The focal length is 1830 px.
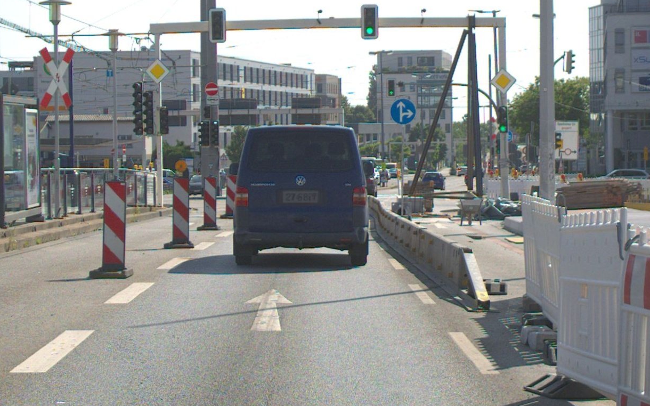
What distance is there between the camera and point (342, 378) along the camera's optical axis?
40.5ft

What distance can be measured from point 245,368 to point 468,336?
299 cm

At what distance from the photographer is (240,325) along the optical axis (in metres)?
16.1

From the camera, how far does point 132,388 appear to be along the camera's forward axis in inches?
464

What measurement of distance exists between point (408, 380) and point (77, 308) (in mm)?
6276

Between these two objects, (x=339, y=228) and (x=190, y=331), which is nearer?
(x=190, y=331)

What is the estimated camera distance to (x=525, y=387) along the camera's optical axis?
39.0 ft

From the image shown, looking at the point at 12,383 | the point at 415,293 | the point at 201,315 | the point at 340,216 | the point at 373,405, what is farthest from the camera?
the point at 340,216

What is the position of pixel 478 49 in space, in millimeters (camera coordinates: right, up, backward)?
(4730, 4688, -56291)

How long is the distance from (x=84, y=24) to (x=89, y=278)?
1594cm

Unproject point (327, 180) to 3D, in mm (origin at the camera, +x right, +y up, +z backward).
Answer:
(40, 297, -24271)

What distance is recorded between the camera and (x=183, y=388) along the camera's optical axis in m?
11.8

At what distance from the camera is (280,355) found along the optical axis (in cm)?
1371

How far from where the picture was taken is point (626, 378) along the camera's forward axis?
9.55 m

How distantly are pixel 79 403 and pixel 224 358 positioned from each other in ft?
8.57

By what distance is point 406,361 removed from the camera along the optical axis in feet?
43.8

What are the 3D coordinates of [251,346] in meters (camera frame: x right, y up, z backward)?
(-0.58, -1.13, -14.47)

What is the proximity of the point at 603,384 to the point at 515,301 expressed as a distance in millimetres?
8852

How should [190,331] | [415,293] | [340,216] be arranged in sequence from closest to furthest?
[190,331]
[415,293]
[340,216]

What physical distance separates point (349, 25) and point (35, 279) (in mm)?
35065

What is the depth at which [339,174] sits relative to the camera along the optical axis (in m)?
24.3

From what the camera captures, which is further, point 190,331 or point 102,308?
point 102,308

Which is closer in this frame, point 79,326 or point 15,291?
point 79,326
